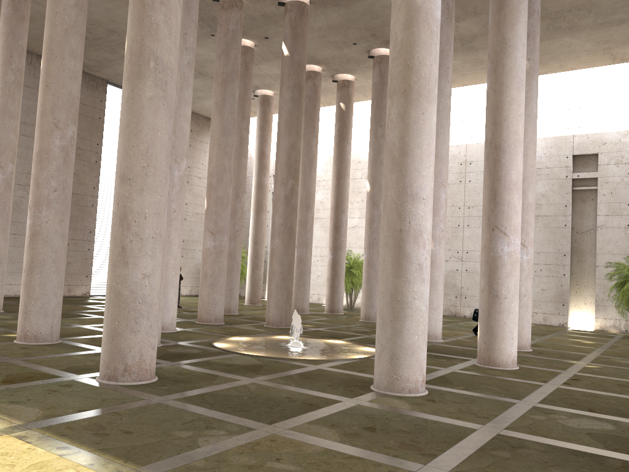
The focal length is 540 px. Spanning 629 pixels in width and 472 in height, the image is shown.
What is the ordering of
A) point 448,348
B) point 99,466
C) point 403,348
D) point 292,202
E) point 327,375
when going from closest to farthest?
point 99,466 → point 403,348 → point 327,375 → point 448,348 → point 292,202

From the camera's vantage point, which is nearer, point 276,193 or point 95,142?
point 276,193

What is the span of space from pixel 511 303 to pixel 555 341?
7.19 m

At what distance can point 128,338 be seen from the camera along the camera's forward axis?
25.8 feet

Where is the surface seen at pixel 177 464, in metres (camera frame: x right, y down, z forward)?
(-1.20, 2.01, 4.80)

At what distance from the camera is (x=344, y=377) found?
9.30 metres

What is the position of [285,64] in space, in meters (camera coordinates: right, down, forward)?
(-0.92, -5.40, 17.21)

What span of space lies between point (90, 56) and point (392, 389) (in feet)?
70.0

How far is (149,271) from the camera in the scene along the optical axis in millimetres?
8045

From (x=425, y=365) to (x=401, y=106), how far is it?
4017 millimetres

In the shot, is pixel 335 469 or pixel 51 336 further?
pixel 51 336

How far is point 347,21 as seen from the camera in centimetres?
1894

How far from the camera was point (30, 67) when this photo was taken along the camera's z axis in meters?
23.4

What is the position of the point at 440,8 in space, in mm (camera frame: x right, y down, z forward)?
(2011, -3644, 8722)

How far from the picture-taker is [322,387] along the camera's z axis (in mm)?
8354

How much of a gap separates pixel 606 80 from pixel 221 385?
21.9 m

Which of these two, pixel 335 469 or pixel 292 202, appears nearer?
pixel 335 469

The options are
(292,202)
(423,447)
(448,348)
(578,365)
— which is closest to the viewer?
(423,447)

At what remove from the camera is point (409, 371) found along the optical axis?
8.14 meters

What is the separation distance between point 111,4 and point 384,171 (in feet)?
47.9

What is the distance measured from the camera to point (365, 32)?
1976cm

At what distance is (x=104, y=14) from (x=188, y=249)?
1446cm

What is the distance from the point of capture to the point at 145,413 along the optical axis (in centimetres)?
638
